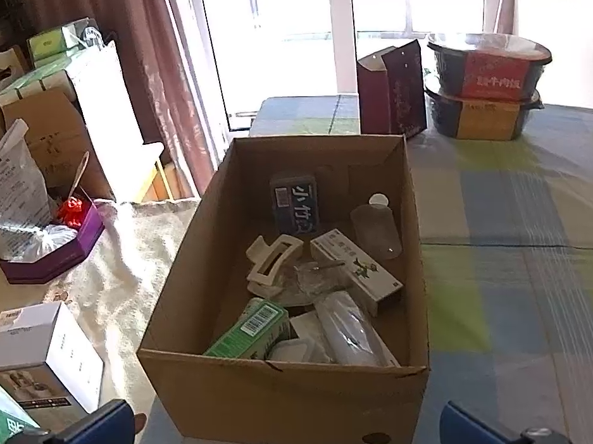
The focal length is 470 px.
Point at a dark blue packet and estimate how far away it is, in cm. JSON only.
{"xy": [295, 202], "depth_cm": 57.3}
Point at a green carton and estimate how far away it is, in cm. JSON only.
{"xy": [247, 329], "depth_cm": 43.7}
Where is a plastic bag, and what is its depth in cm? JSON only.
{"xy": [37, 224], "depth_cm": 111.1}
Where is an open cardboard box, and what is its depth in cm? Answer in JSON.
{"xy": [285, 392], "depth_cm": 34.0}
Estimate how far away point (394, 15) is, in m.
1.873
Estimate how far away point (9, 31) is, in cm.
152.1
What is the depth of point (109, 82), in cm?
128.2
